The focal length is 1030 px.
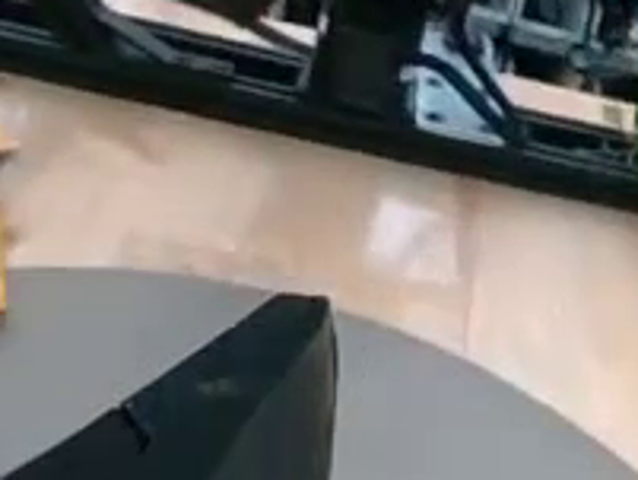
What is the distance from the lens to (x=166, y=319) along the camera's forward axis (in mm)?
387

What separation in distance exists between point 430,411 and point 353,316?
0.059 metres

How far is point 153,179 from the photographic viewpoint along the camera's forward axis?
48.0 cm

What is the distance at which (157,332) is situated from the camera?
37.8cm

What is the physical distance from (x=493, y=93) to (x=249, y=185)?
0.153 metres

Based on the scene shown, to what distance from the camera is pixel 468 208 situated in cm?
51.4

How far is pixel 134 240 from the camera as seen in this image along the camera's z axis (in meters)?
0.433

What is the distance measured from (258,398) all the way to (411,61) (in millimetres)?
475

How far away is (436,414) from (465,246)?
0.131 meters

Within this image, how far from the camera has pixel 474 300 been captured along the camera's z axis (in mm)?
439

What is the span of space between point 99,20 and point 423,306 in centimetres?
23.8

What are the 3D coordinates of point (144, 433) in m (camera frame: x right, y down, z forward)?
(-0.012, 0.013, 0.074)

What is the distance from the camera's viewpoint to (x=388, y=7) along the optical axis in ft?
1.727

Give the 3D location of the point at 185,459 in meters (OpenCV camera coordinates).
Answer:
(-0.008, 0.014, 0.070)

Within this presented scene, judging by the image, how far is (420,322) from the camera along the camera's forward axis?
0.416 metres

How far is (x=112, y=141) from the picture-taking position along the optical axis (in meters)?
0.504

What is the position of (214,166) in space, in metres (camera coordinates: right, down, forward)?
(-0.049, -0.036, 0.505)

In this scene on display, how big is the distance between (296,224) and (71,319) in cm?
12.4
